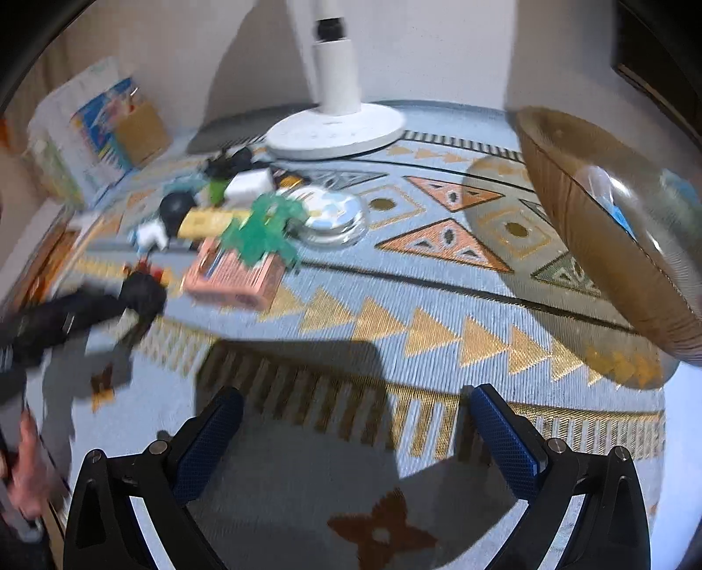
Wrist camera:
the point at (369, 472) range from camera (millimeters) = 98
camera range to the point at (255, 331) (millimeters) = 138
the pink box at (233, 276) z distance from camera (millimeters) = 134
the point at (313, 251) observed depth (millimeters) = 164
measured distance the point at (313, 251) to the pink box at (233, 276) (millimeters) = 53
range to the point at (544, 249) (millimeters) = 150
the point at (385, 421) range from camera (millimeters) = 109
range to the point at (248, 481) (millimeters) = 97
